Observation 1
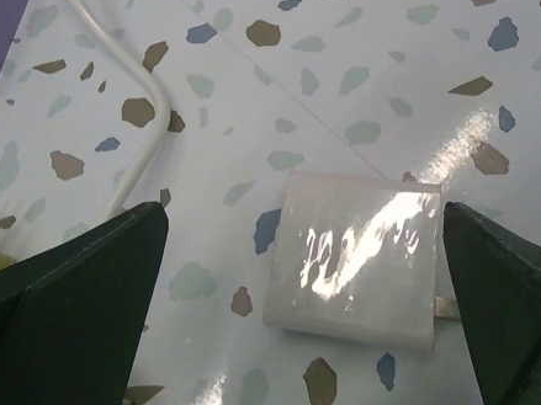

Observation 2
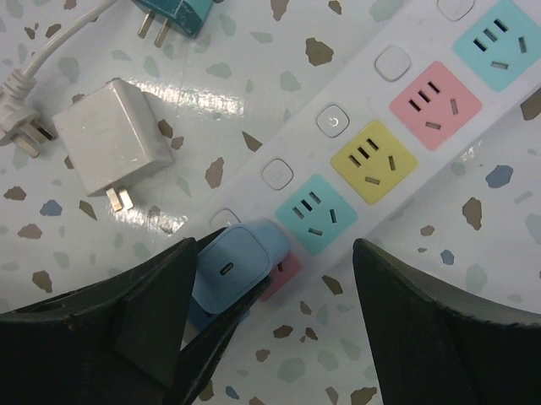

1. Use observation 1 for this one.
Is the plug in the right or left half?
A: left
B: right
B
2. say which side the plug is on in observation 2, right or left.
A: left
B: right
A
